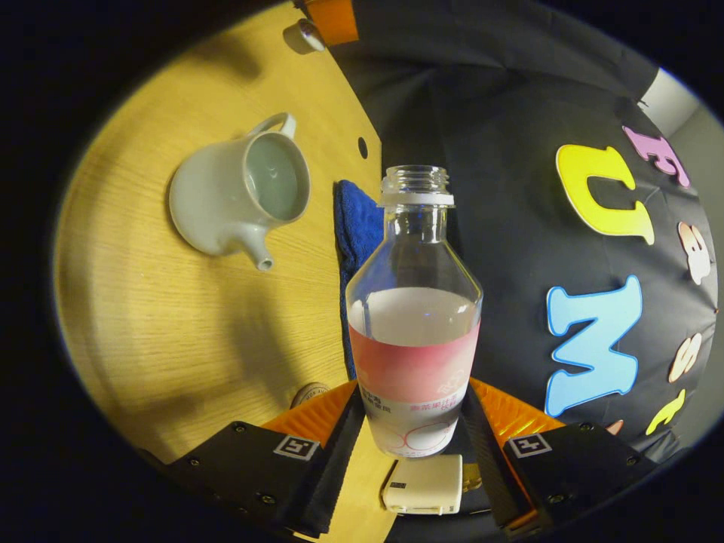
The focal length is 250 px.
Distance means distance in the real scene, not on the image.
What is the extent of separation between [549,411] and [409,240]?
55.9 centimetres

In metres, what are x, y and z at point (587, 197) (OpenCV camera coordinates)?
(0.487, -0.200, 0.336)

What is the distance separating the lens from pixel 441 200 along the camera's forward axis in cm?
8.8

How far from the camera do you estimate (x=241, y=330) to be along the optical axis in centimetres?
15.9

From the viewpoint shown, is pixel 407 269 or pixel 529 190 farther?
pixel 529 190

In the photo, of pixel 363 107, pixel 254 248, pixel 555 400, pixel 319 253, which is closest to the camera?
pixel 254 248

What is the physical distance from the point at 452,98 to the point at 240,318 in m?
0.658

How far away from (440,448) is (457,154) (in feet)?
1.983

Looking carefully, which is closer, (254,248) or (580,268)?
(254,248)

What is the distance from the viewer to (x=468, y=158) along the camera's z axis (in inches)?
18.41

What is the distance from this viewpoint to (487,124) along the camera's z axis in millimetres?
423

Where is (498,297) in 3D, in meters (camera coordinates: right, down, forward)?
(0.260, 0.057, 0.408)

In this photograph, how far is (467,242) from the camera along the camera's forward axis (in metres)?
0.448

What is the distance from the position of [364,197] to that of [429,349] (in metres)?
0.318

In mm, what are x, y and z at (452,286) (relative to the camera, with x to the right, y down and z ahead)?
(34, 6, 85)

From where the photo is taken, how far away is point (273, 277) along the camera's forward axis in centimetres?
20.2

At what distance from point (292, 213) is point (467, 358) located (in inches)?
4.69

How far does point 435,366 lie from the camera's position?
0.280ft

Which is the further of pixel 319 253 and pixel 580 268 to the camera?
pixel 580 268

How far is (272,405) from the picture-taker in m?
0.163

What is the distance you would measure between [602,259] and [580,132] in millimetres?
407

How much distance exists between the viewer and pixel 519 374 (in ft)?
1.192

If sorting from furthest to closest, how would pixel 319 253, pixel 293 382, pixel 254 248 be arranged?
pixel 319 253 → pixel 293 382 → pixel 254 248
